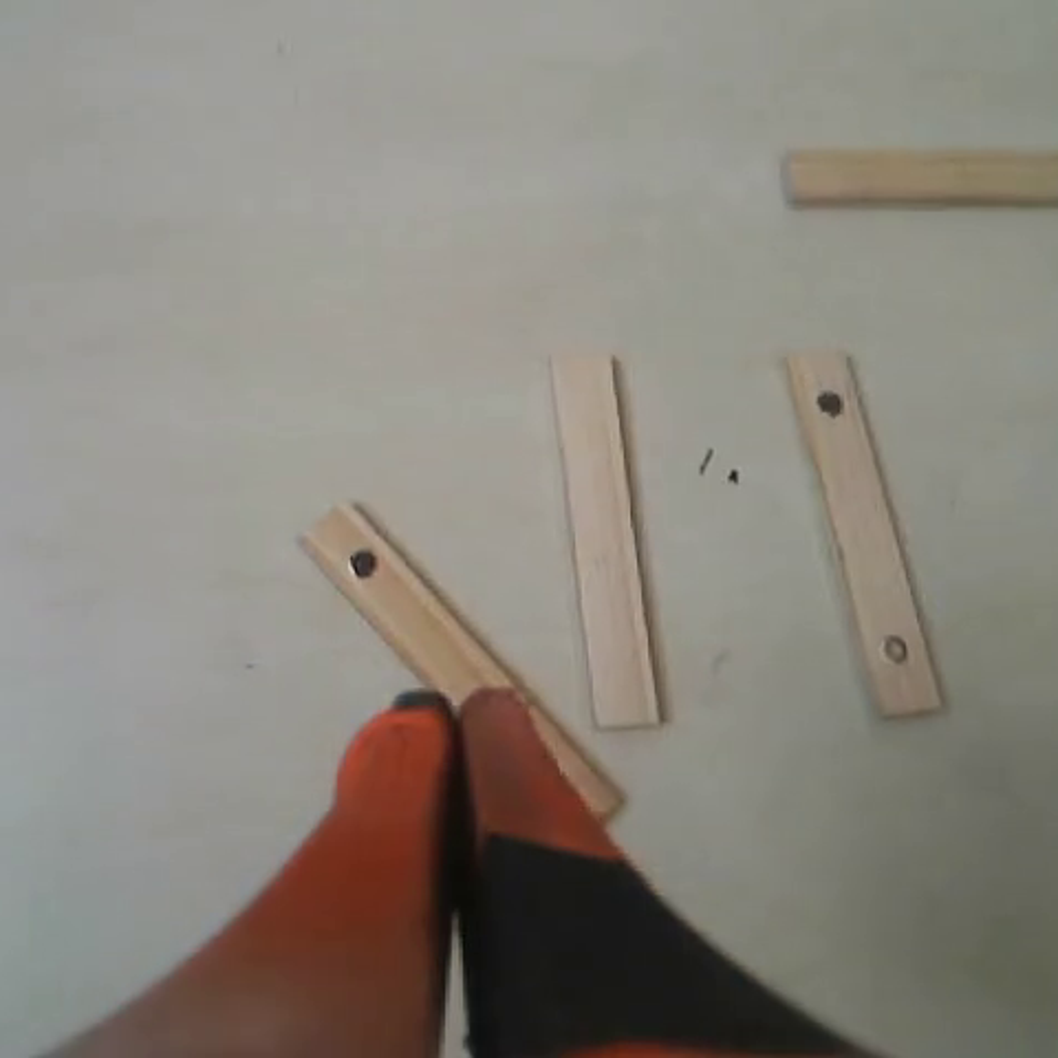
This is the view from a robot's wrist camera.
**Question:** Estimate the dotted stick at pixel <865, 532>'s real width, not how big it looks in the image.
**Answer:** 2.0 cm

**Question:** Length of the dotted stick at pixel <865, 532>?
**Answer:** 11.0 cm

**Question:** What would you say the width of the plain stick at pixel <605, 541> is?
**Answer:** 1.9 cm

**Question:** Estimate the actual length of the plain stick at pixel <605, 541>.
**Answer:** 11.0 cm

